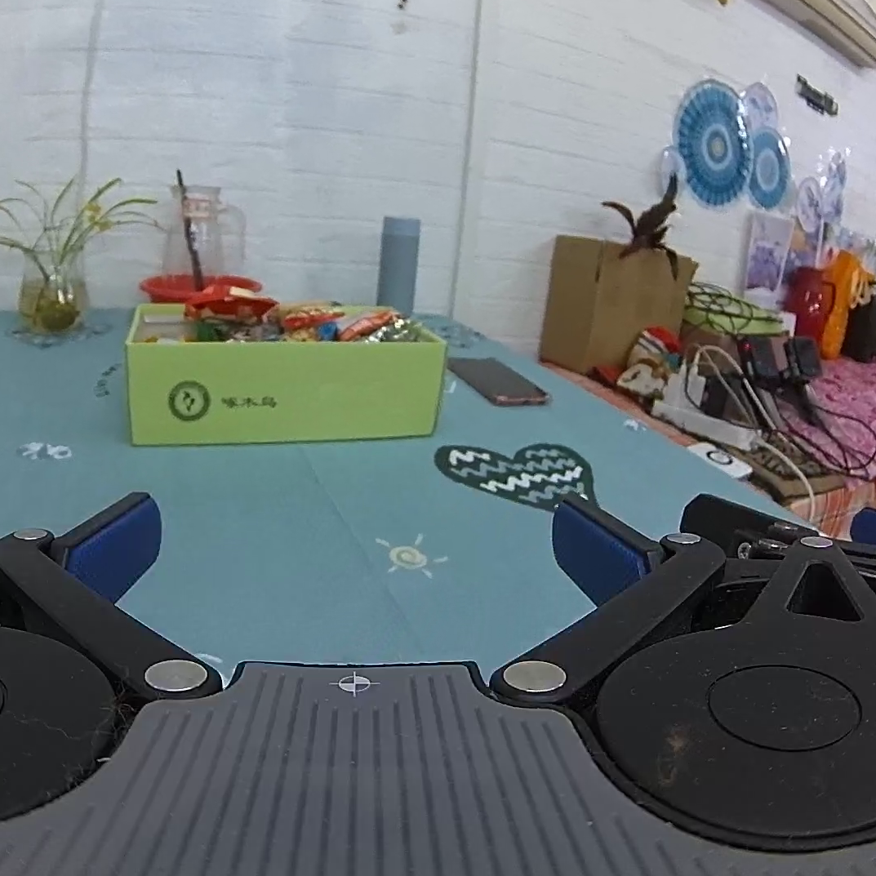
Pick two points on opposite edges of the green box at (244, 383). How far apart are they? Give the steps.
Real size ~ 28.1 cm
Edge pixels: (125, 375), (441, 397)
Apparent size = sqrt((441 - 125)**2 + (397 - 375)**2) = 317 px
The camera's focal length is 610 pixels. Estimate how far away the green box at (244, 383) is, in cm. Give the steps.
Distance = focal length * real size / apparent size = 610 * 28.1 / 317 = 54.1 cm
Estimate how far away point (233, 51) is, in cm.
90.6
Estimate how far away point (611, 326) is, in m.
1.093
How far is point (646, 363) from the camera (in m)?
1.023
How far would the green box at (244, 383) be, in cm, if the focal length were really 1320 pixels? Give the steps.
Distance = focal length * real size / apparent size = 1320 * 28.1 / 317 = 117.0 cm
